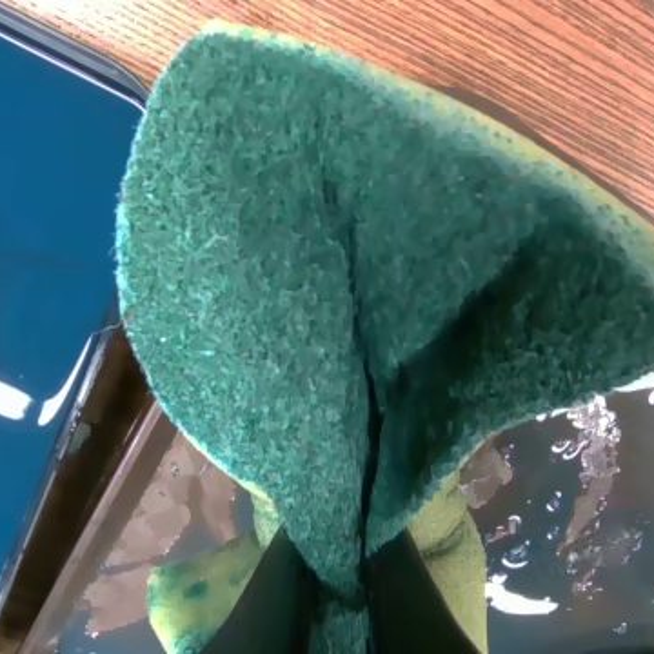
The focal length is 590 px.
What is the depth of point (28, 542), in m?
0.219
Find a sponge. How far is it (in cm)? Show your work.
Location: (364, 293)
Edges: (171, 63), (512, 425)
Span in pixels = sqrt((512 - 171)**2 + (425 - 63)**2) = 497 px
Actual span ~ 7.4 cm
Depth = focal length * actual span / span in pixels = 590 * 7.4 / 497 = 8.8 cm
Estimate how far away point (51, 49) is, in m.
0.164
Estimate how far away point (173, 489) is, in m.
0.218
